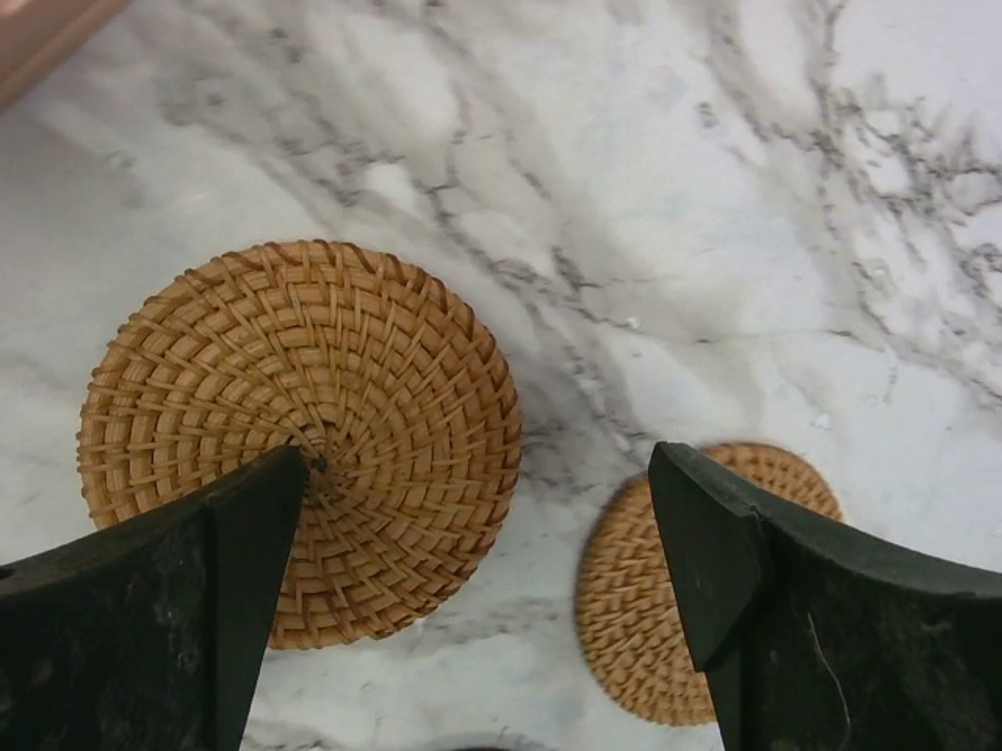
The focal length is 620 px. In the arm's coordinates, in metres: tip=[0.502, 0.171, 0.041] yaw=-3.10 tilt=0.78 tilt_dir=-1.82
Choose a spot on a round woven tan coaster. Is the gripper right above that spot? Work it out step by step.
Round woven tan coaster: at (332, 351)
Spot straight below the gripper: (464, 442)
Offset right in the image ≈ -0.032 m
Offset up in the image ≈ 0.025 m
Image right, in the arm's axes = (cos(yaw), sin(yaw)) = (cos(-3.10), sin(-3.10)) = (-0.999, -0.042)
Image up, in the arm's axes = (-sin(yaw), cos(yaw)) = (0.042, -0.999)
Move = offset right · image right + offset up · image up = -0.032 · (-0.999, -0.042) + 0.025 · (0.042, -0.999) = (0.033, -0.024) m
New position = tip + move = (0.502, 0.171) + (0.033, -0.024) = (0.535, 0.147) m
Distance to move = √(0.033² + (-0.024)²) = 0.041 m
Lined up (within 0.02 m)? 0.041 ≥ 0.02, so no
